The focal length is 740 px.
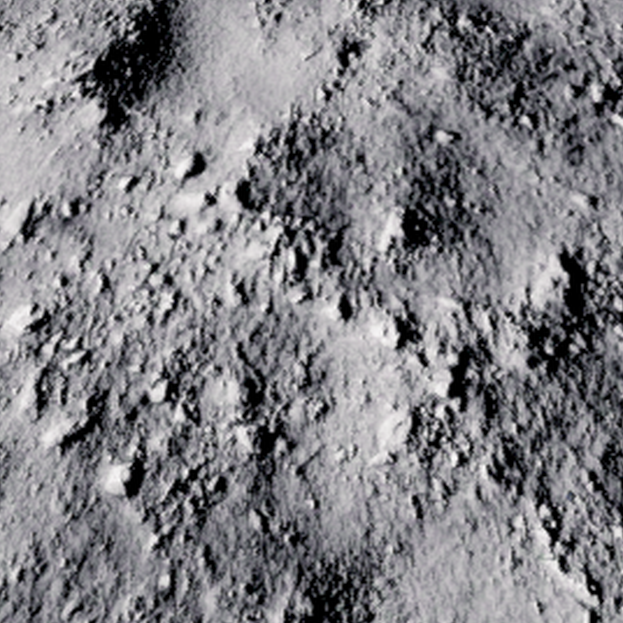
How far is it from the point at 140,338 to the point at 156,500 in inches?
16.4

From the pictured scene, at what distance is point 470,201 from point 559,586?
0.96 m

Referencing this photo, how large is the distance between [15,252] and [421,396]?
1.22 m

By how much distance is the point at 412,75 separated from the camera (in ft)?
7.76

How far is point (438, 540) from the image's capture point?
5.45 ft

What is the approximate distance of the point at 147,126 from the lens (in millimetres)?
2359

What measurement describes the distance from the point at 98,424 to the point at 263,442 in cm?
41

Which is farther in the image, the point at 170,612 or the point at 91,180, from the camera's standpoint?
the point at 91,180

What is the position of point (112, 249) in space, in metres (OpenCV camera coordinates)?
(-0.58, -0.19, 2.11)

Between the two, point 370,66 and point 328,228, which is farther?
point 370,66

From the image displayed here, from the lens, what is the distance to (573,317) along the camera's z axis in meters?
1.88

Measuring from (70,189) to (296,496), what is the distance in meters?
1.17

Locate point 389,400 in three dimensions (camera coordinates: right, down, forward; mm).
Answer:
(173, 189, 1817)

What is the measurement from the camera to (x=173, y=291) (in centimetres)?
202

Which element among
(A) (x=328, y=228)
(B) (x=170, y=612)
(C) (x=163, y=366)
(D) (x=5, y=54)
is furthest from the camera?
(D) (x=5, y=54)

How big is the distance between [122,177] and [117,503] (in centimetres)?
99

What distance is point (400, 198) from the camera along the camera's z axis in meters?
2.11

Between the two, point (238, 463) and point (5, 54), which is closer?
point (238, 463)

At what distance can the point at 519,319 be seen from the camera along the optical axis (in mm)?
1891

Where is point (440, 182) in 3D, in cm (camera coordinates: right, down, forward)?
(36, -38, 213)

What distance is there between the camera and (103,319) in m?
2.00

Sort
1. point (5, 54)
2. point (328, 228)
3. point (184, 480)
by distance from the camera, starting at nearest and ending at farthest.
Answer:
point (184, 480) < point (328, 228) < point (5, 54)

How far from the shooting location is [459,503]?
66.7 inches
